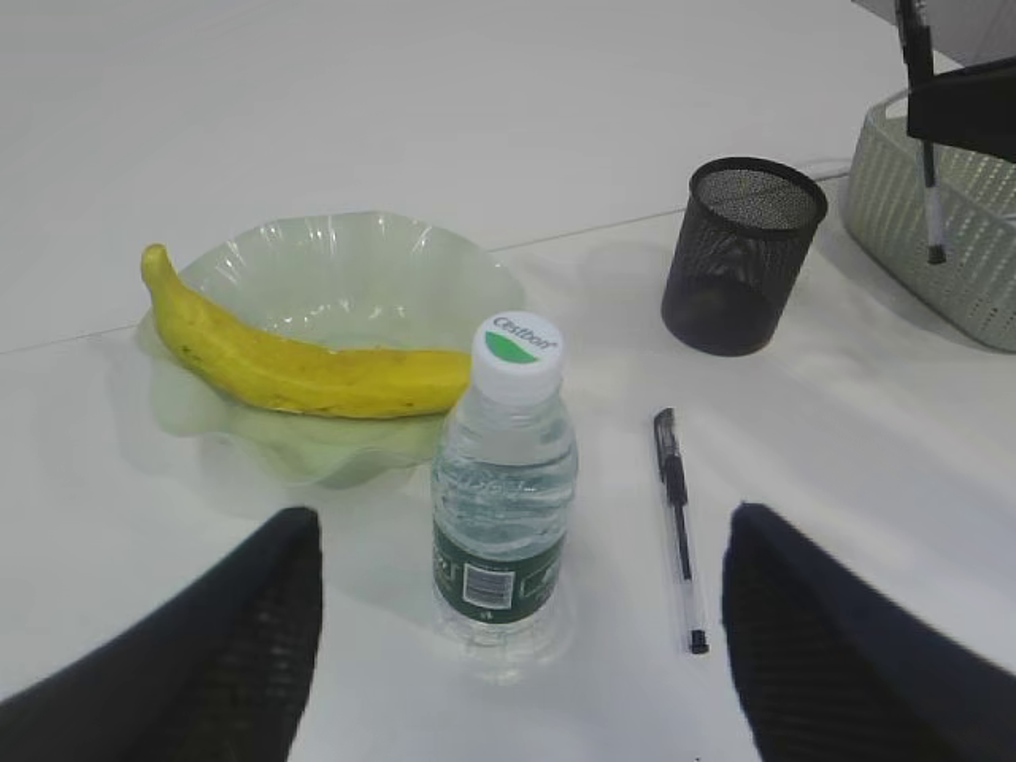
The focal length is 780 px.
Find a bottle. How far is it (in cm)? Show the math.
Position in the image: (505, 461)
Edge pixels: (432, 478), (575, 478)
Apparent size = 575 - 432 = 143 px
Physical size ≈ 5.7 cm
Depth = focal length × physical size / apparent size = 780 × 5.7 / 143 = 31.1 cm
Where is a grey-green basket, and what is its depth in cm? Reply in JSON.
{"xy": [972, 289], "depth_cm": 54.0}
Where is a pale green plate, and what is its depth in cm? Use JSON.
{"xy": [365, 278], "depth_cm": 52.8}
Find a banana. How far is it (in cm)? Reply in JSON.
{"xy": [270, 372], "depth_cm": 44.4}
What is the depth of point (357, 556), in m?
0.404
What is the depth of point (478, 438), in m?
0.286
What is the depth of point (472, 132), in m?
0.731
